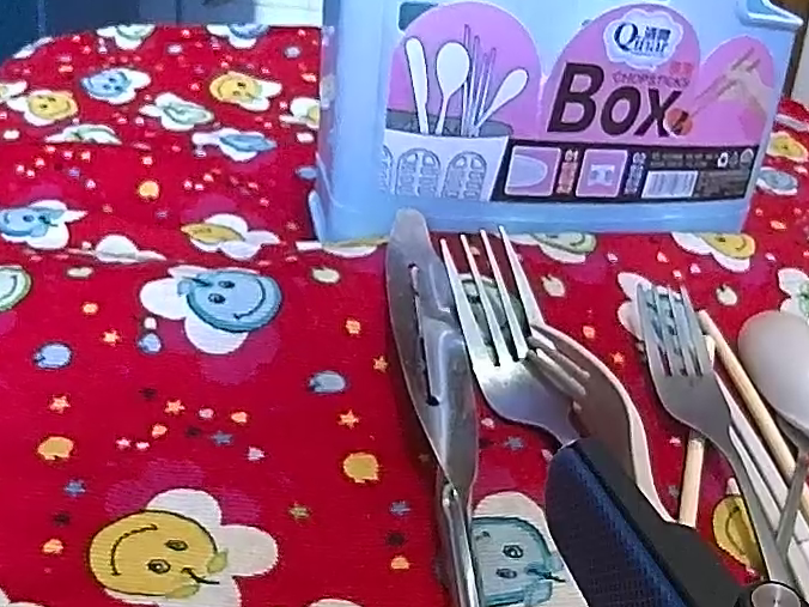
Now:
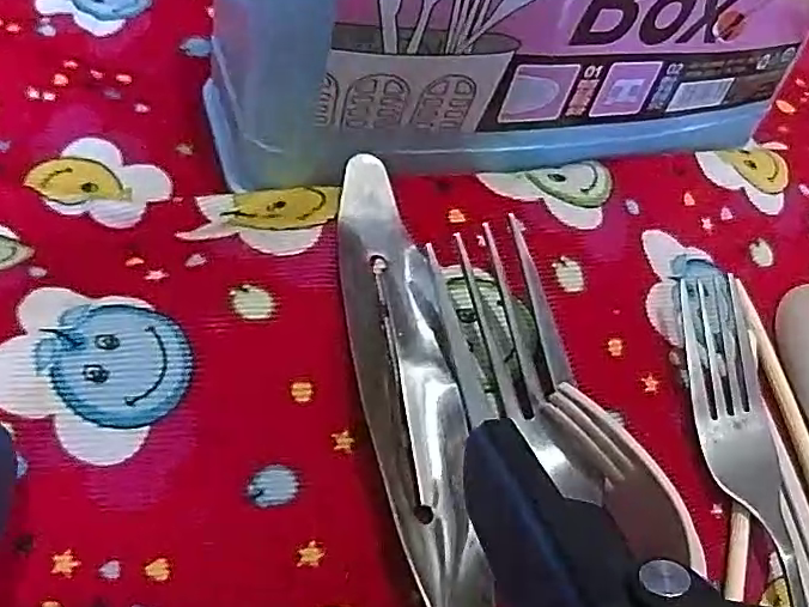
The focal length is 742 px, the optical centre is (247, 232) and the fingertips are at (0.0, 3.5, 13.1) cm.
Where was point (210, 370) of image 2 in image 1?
[292, 307]
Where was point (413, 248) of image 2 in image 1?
[437, 259]
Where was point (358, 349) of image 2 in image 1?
[395, 314]
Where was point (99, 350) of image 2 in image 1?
[221, 287]
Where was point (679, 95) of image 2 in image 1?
[649, 183]
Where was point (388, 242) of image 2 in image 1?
[421, 255]
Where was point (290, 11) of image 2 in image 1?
[359, 105]
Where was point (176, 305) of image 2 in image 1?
[275, 273]
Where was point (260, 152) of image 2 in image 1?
[341, 213]
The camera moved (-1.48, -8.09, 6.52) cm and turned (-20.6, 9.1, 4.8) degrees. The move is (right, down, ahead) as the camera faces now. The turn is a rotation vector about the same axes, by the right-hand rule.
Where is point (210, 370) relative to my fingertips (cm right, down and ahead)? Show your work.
Match in image 1: (292, 307)
Lens distortion: small
Without the rotation = (292, 307) rotated by (20.6, -9.1, -4.8) degrees = (167, 36)
Parallax in y = 36 - 370 = -334 px
Pixels from centre = 36 - 232 = -196 px
Depth = (focal length · move down - pixels from centre · move ahead) / parallax = (742 · (-8.09) - (-196) · 6.52) / (-334) = (-6002.78 - (-1277.92)) / (-334) = -4724.86 / (-334) = 14.1 cm
Right of the camera = (x - centre x) · depth / focal length = (210 - 247) · 14.1 / 742 = -0.7 cm
Down from the camera = (y - centre y) · depth / focal length = (370 - 232) · 14.1 / 742 = 2.6 cm
Offset = (right, down, depth) - fingertips = (-0.7, 2.6, 14.1) - (0.0, 3.5, 13.1) = (-0.7, -0.9, 1.0) cm
Between the fingers? maybe
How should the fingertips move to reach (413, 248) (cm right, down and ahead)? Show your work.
Match in image 1: (437, 259)
Lens distortion: small
Without the rotation = (437, 259) rotated by (20.6, -9.1, -4.8) degrees = (311, -26)
Parallax in y = -26 - 248 = -274 px
Pixels from centre = -26 - 232 = -258 px
Depth = (focal length · move down - pixels from centre · move ahead) / parallax = (742 · (-8.09) - (-258) · 6.52) / (-274) = (-6002.78 - (-1682.16)) / (-274) = -4320.62 / (-274) = 15.8 cm
Right of the camera = (x - centre x) · depth / focal length = (413 - 247) · 15.8 / 742 = 3.5 cm
Down from the camera = (y - centre y) · depth / focal length = (248 - 232) · 15.8 / 742 = 0.3 cm
Offset = (right, down, depth) - fingertips = (3.5, 0.3, 15.8) - (0.0, 3.5, 13.1) = (3.5, -3.2, 2.7) cm
Between the fingers? no
